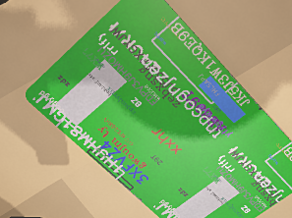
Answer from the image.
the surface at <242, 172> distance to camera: 12.5 centimetres.
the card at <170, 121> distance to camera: 12.0 centimetres.
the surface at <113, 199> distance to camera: 13.7 centimetres.
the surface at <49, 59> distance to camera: 11.8 centimetres.
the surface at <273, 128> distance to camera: 11.7 centimetres.
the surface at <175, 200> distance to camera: 13.3 centimetres.
